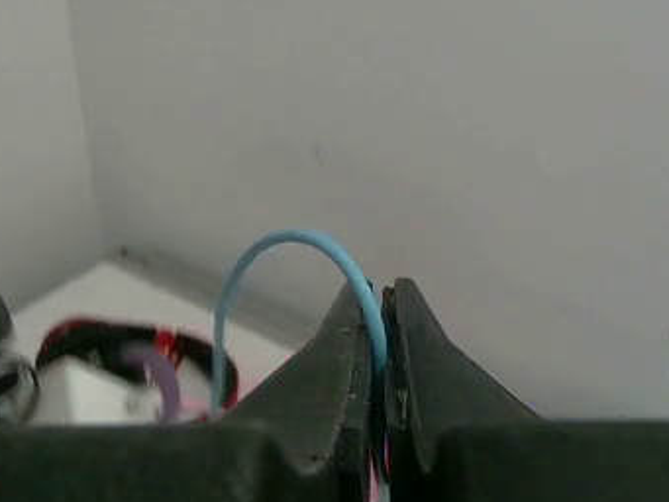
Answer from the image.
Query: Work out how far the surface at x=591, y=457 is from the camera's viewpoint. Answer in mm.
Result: 33 mm.
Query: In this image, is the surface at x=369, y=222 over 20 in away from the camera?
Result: Yes.
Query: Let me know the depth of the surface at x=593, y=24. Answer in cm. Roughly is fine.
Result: 60 cm.
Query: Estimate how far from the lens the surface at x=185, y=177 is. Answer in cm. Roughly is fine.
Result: 96 cm.
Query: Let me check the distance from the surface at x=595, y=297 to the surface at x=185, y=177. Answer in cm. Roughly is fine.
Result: 52 cm.
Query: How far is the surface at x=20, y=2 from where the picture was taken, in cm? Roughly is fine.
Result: 90 cm.
